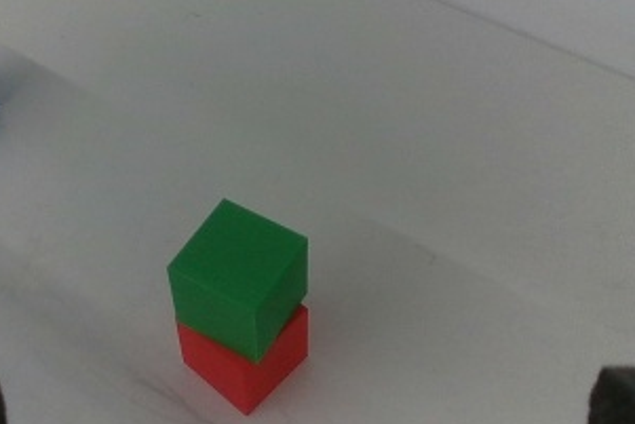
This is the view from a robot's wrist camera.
| the green cube @ (x=239, y=266) width across | 6 cm |
